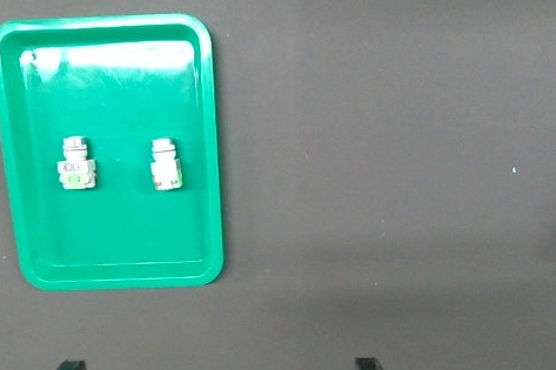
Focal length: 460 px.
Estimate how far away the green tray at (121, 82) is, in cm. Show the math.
True size ≈ 33.2 cm
Edge pixels: (98, 17), (114, 288)
Apparent size = √((114 − 98)² + (288 − 17)²) = 271 px
Depth = focal length × true size / apparent size = 460 × 33.2 / 271 = 56.4 cm
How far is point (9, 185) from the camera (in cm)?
56.3
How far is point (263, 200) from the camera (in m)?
0.592
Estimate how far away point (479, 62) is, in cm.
55.3
